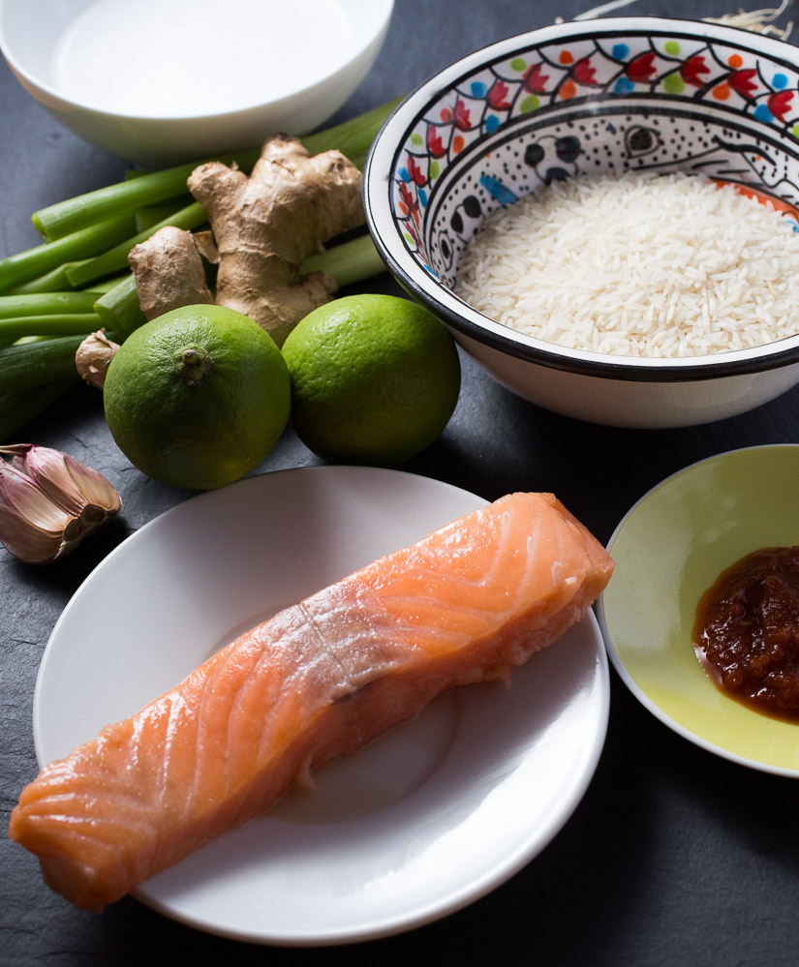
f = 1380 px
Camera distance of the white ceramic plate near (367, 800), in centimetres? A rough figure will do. 36
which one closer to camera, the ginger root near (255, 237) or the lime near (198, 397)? lime
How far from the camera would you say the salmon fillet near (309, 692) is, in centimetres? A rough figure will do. 35
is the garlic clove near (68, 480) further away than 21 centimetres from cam yes
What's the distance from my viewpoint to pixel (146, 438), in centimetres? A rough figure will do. 40
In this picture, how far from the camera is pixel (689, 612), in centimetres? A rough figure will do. 39
